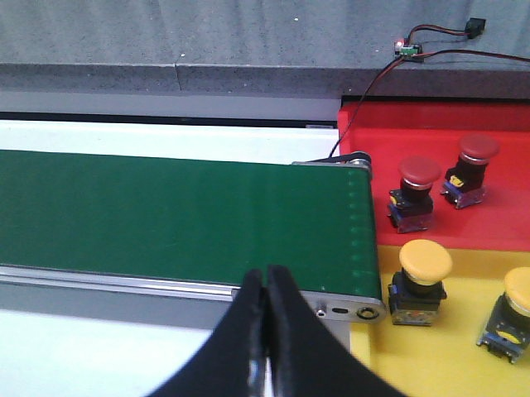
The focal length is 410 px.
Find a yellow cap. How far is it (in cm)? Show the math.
Location: (426, 260)
Endpoints: (409, 241), (441, 279)
Apparent span = sqrt((441 - 409)^2 + (279 - 241)^2) = 50 px
Real span ≈ 3.7 cm
Distance = focal length * real span / apparent span = 410 * 3.7 / 50 = 30.3 cm
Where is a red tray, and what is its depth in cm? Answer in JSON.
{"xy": [392, 131], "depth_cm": 57.0}
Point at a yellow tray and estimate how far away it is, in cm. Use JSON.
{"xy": [436, 360], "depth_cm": 33.1}
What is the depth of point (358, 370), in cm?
6.7
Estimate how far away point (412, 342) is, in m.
0.343
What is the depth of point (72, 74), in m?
0.573
